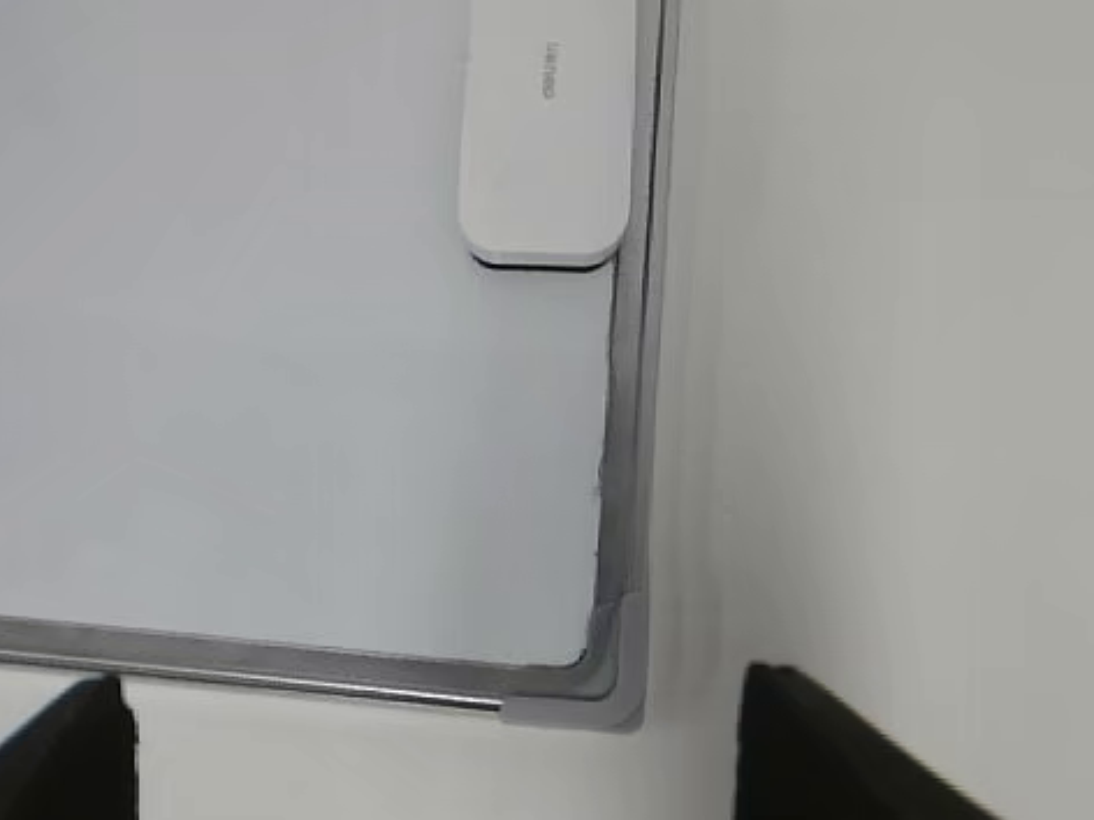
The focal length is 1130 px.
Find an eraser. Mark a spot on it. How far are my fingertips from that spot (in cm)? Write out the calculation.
Where the fingertips would meet: pixel (430, 752), depth ≈ 12.1 cm
Eraser: pixel (552, 130), depth ≈ 43.1 cm
Ahead = object depth − fingertip depth = 43.1 − 12.1 = 31.0 cm
Right of the fingertips ≈ 4.3 cm
Down from the fingertips ≈ -17.0 cm
Distance = √(ahead² + right² + down²) = √(31.0² + 4.3² + (-17.0)²) = 35.6 cm
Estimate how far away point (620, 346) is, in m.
0.411
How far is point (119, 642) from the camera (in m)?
0.400
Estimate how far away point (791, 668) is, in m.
0.387
